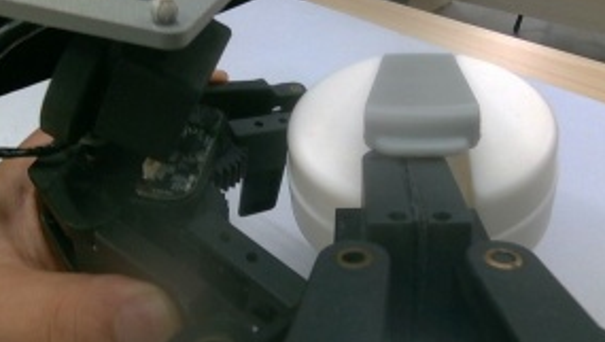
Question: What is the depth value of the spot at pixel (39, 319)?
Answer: approximately 0.122 metres

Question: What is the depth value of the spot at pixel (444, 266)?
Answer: approximately 0.076 metres

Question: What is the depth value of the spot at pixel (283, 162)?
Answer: approximately 0.186 metres

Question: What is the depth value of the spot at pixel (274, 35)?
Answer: approximately 0.453 metres

